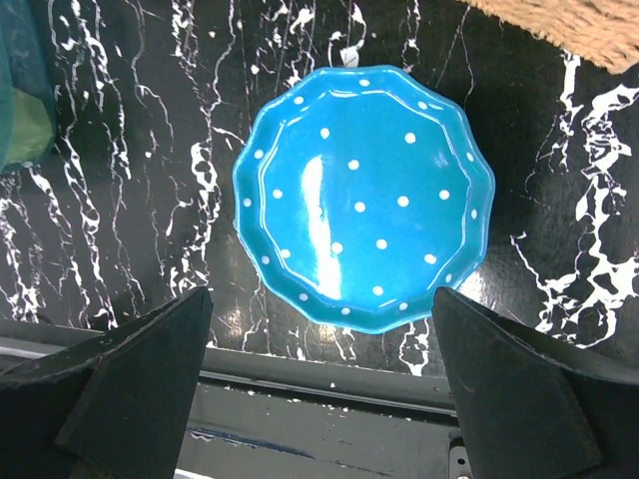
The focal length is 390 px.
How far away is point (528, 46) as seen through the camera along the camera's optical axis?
248mm

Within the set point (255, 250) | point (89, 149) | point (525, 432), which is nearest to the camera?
point (525, 432)

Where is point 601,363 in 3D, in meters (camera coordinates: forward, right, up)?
(0.075, 0.054, -0.023)

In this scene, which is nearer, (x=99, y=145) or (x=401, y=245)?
(x=401, y=245)

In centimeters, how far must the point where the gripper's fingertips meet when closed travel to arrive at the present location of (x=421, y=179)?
16.3

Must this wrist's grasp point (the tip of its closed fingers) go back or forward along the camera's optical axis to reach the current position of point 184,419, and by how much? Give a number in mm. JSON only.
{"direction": "back", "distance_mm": 28}

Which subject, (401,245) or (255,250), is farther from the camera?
(255,250)

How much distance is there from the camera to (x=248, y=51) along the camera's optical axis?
0.312 meters

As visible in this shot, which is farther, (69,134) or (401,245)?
(69,134)

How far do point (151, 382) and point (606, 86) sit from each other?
292 mm

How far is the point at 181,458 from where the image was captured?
0.448 m

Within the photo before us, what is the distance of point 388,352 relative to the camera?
0.331m

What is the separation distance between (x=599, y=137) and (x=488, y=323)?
0.705 ft

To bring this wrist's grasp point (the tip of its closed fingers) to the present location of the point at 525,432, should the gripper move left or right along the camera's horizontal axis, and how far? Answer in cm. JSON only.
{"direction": "right", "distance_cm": 4.4}

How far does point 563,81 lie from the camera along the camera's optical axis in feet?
0.806

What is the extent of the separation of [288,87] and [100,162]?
219 millimetres

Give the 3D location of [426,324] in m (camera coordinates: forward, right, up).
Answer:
(0.314, 0.083, -0.065)

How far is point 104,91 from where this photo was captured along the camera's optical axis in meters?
0.370

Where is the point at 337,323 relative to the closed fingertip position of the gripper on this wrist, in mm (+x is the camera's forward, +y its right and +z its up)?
(165, 13, -45)

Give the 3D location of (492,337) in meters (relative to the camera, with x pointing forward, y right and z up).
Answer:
(0.096, 0.042, -0.023)

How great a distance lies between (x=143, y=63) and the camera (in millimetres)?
348

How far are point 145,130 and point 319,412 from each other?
0.313m

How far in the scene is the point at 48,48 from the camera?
0.382 metres

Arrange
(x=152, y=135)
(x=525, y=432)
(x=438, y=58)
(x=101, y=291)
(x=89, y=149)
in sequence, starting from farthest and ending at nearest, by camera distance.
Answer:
1. (x=101, y=291)
2. (x=89, y=149)
3. (x=152, y=135)
4. (x=438, y=58)
5. (x=525, y=432)

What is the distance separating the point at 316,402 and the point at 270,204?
193 mm

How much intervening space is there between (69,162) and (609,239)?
488mm

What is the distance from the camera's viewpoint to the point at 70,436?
0.222 ft
